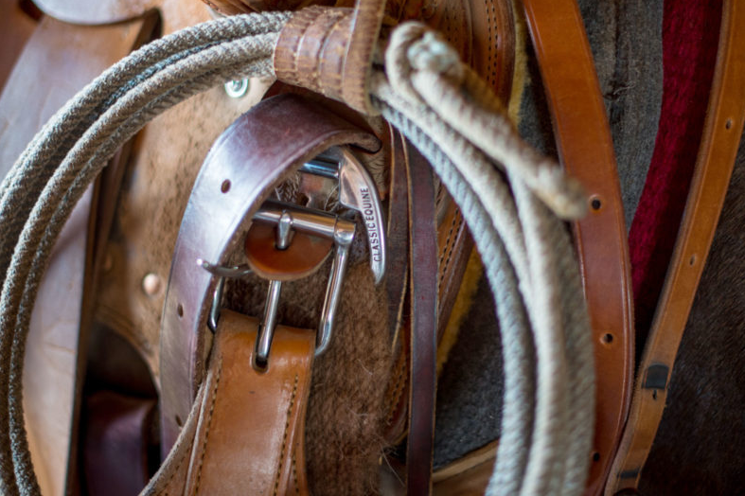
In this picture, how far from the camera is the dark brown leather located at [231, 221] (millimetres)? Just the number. 331
